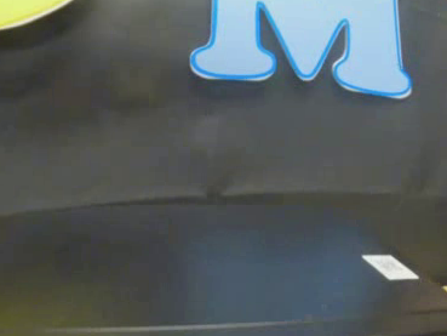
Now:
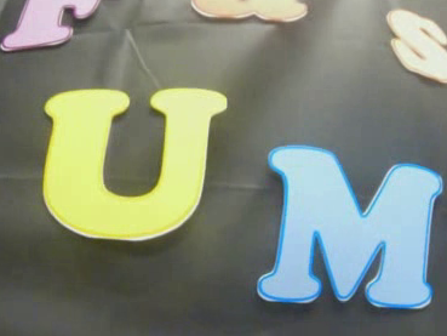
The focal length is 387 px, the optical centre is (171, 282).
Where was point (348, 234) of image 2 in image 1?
[301, 8]
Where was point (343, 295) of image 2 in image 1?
[305, 73]
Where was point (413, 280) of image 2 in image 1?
[388, 66]
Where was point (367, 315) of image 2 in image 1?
[338, 102]
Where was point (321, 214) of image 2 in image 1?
out of view
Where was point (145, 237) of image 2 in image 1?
[28, 19]
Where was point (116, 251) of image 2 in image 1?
out of view
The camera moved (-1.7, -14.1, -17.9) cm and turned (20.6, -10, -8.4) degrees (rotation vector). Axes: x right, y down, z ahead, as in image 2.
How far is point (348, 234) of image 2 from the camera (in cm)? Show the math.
In image 1: (301, 8)
Lens distortion: too large to triangulate
Estimated depth: about 64.7 cm
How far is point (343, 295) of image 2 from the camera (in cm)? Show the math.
In image 1: (305, 73)
Lens distortion: too large to triangulate
Estimated depth: about 65.8 cm
